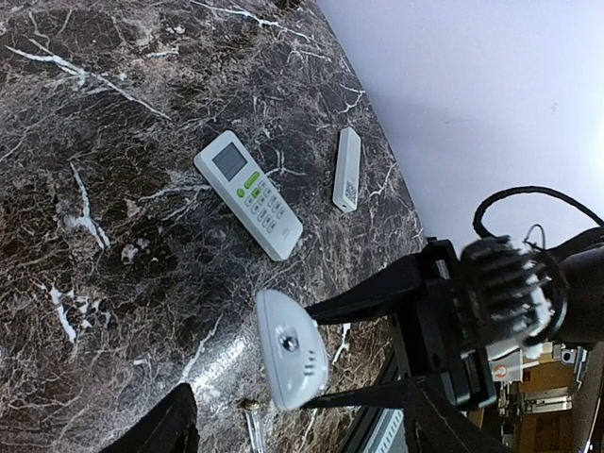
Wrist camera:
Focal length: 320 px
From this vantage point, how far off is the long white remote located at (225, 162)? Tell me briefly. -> Looking through the camera, the long white remote located at (225, 162) is about 11.7 inches away.
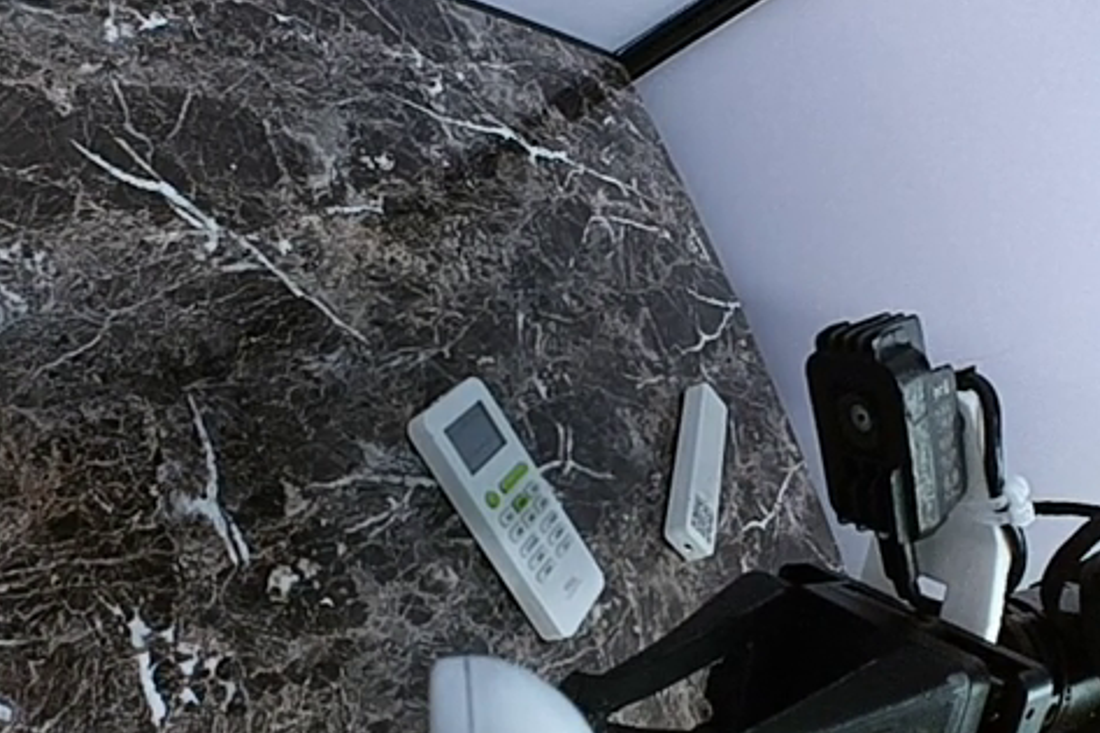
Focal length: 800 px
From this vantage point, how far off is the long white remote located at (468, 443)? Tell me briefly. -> Looking through the camera, the long white remote located at (468, 443) is about 15.5 inches away.
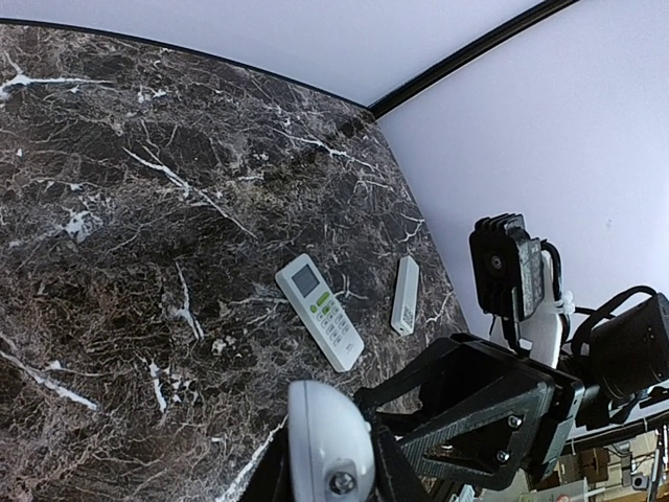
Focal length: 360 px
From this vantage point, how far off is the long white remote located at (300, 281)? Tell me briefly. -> Looking through the camera, the long white remote located at (300, 281) is about 15.4 inches away.
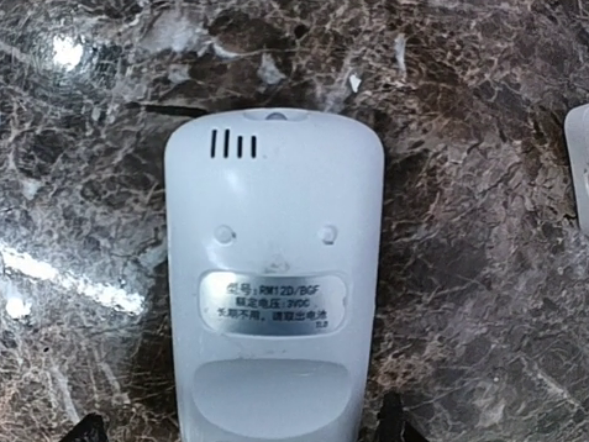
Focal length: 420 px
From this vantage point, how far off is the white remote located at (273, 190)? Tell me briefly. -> Looking through the camera, the white remote located at (273, 190) is about 3.0 inches away.
